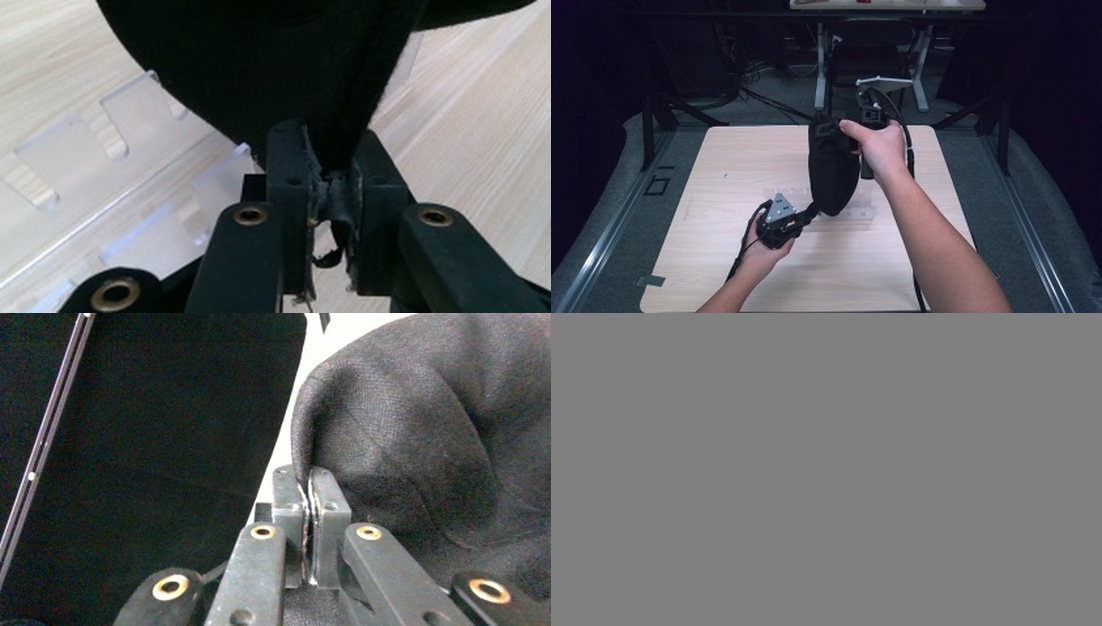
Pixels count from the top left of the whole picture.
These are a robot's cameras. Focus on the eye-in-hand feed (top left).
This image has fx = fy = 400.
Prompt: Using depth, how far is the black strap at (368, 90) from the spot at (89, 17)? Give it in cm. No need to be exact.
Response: about 32 centimetres

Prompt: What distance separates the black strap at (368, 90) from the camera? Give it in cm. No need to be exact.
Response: about 8 centimetres

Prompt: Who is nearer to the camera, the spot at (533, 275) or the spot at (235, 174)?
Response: the spot at (235, 174)

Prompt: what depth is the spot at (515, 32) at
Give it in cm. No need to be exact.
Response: about 31 centimetres

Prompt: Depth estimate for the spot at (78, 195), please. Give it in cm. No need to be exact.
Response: about 20 centimetres

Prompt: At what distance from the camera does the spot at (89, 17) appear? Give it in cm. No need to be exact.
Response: about 33 centimetres

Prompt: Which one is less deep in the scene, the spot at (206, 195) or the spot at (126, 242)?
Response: the spot at (126, 242)

